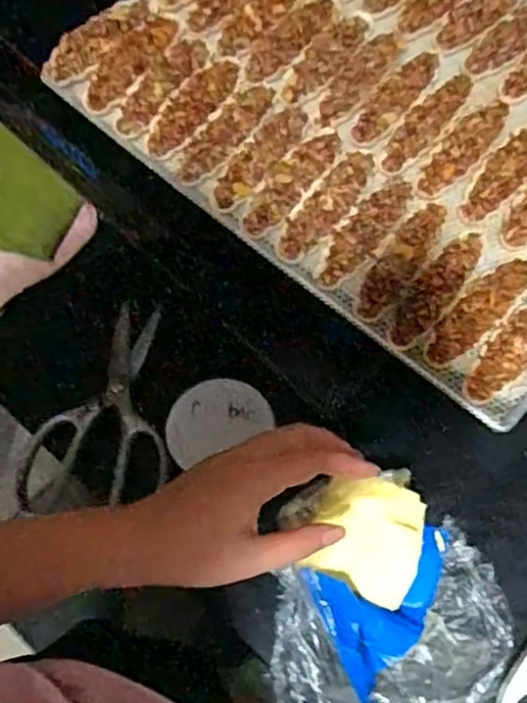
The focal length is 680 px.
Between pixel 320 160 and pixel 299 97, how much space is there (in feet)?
0.212

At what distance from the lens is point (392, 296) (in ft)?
1.549

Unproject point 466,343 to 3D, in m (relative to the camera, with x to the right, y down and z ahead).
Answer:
(0.140, -0.003, 0.448)

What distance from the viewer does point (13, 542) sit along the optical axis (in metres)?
0.400

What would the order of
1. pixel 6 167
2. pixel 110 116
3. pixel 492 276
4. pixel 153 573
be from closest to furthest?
pixel 153 573
pixel 492 276
pixel 110 116
pixel 6 167

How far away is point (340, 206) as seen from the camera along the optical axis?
20.09 inches

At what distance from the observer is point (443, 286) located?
0.464 meters

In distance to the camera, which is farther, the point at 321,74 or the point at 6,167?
the point at 6,167

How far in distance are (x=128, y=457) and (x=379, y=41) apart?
1.285ft

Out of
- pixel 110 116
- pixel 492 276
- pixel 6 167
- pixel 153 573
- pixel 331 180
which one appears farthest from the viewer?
pixel 6 167

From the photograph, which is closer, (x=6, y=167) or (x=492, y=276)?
(x=492, y=276)

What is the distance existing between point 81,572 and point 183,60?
1.312 ft

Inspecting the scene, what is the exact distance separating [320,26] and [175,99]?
13.1 centimetres

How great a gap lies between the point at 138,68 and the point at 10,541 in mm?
377

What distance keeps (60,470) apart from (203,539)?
0.838ft

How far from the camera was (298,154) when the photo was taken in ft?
1.742

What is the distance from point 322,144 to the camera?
21.08 inches

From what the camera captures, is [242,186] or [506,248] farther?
[242,186]

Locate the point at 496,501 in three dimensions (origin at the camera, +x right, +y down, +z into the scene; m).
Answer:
(0.208, 0.134, 0.563)

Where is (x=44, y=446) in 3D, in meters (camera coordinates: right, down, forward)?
(-0.178, 0.087, 0.609)

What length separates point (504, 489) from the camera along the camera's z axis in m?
0.567

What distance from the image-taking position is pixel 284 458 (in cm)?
40.7

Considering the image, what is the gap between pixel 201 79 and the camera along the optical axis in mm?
576
